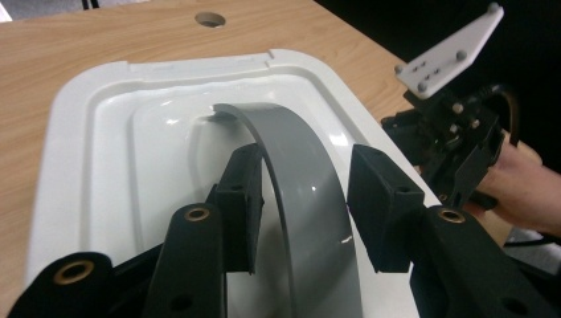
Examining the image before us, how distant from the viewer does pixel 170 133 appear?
160 mm

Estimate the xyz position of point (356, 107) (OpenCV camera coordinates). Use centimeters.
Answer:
(5.3, -3.6, 19.9)

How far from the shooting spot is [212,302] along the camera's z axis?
0.157 feet

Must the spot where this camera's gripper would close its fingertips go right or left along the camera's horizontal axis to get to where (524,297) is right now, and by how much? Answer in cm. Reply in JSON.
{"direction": "right", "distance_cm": 3.2}

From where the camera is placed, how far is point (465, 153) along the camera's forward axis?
0.695 feet

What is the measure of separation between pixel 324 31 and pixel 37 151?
1.527ft

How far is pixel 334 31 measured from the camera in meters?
0.54

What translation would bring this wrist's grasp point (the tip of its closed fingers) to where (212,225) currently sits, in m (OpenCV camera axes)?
(-0.025, 0.008, -0.047)

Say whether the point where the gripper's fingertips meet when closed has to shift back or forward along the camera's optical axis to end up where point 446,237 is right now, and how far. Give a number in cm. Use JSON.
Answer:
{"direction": "back", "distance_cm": 5.0}

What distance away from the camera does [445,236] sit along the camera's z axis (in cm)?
6.4

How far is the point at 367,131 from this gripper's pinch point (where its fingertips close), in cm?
9.1

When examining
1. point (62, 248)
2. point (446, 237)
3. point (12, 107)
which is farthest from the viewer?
point (12, 107)

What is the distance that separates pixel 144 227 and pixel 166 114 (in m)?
0.07

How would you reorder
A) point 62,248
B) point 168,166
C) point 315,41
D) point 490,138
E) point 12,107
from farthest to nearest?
1. point 315,41
2. point 12,107
3. point 490,138
4. point 168,166
5. point 62,248

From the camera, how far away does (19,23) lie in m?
0.38

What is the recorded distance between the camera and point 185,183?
5.62 inches

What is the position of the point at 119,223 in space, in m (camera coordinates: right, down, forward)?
(-0.070, 0.028, 0.124)

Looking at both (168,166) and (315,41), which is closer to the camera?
(168,166)

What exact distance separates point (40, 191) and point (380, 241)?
13.1cm

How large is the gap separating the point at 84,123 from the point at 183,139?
1.87 inches

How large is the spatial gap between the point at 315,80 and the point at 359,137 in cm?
5.6

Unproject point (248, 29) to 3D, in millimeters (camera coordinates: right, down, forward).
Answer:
(-54, -216, 478)

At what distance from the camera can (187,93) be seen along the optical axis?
178 millimetres

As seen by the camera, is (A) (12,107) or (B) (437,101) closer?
(B) (437,101)

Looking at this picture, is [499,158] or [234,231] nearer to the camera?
[234,231]

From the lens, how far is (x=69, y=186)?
0.12 meters

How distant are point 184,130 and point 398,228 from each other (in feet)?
0.41
